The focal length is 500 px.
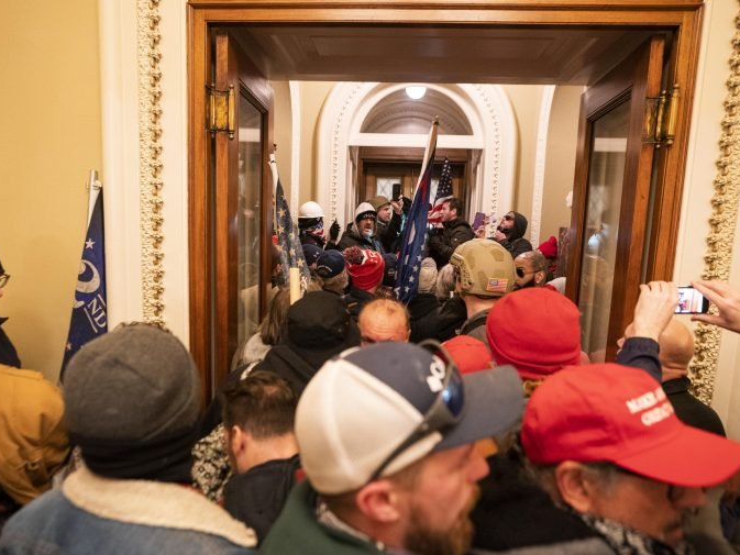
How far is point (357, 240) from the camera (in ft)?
14.7

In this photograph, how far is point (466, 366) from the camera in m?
1.35

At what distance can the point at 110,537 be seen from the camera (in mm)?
806

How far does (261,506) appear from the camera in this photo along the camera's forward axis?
1.02 meters

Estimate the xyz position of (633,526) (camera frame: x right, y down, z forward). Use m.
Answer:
(0.42, 0.40, 0.79)

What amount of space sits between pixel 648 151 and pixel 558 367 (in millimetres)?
838

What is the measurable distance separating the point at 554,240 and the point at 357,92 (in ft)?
11.1

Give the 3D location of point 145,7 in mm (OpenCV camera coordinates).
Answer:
(-717, -865, 1592)

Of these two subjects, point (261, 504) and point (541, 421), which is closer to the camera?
point (541, 421)

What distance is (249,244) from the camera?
7.70 feet

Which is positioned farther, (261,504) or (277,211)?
(277,211)

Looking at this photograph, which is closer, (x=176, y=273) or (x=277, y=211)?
(x=176, y=273)

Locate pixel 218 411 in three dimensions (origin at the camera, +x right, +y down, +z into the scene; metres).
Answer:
(-0.50, 0.45, 1.65)

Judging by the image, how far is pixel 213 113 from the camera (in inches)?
66.1

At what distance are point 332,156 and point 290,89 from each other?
1188 millimetres

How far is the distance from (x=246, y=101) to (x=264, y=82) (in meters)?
0.30

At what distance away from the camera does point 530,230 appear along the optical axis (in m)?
6.01

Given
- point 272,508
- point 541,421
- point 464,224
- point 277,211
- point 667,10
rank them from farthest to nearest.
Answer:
1. point 464,224
2. point 277,211
3. point 667,10
4. point 272,508
5. point 541,421

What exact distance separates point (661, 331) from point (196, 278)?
1.41 m

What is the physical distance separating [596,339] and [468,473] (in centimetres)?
165

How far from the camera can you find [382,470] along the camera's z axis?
0.68 metres

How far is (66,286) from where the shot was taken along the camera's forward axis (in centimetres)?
181

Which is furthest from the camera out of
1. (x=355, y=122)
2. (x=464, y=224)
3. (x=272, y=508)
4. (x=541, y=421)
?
(x=355, y=122)
